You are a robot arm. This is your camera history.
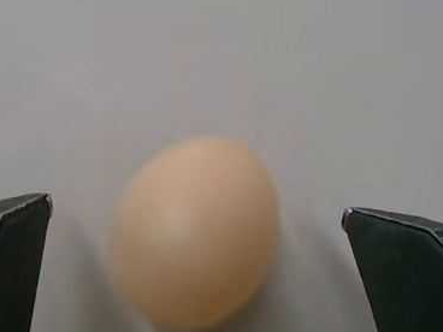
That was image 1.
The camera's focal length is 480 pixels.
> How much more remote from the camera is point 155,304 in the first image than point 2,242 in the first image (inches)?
1.5 in
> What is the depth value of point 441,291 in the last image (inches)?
2.9 in
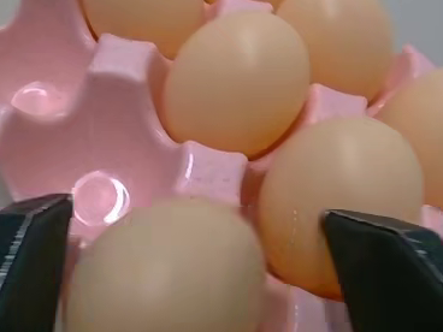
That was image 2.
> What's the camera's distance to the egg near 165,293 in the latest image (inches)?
3.3 in
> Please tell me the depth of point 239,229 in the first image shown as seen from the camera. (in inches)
4.3 in
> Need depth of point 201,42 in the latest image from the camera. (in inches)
5.5 in
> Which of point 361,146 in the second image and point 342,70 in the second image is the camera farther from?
point 342,70 in the second image
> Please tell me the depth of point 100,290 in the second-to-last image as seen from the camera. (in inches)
4.5 in
